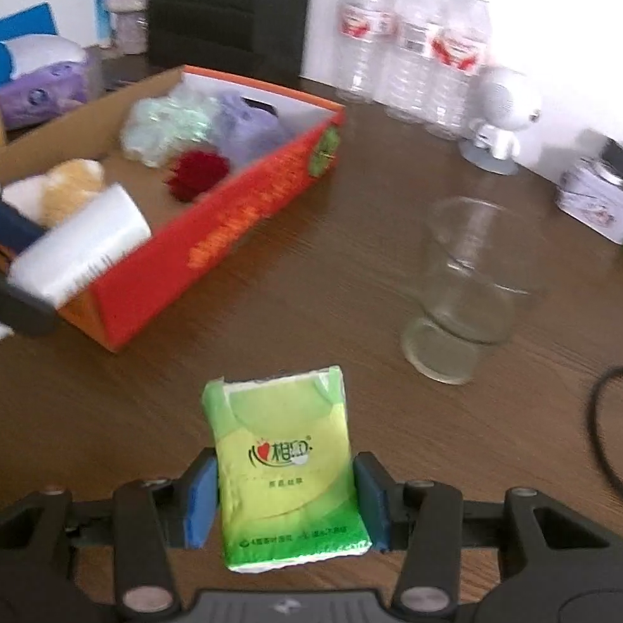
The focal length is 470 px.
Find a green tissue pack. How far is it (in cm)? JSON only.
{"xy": [287, 485], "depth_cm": 13.7}
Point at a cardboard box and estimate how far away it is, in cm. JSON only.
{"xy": [192, 236], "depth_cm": 31.9}
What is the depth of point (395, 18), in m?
0.504
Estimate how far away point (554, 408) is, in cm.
30.9
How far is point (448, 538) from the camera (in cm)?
7.4
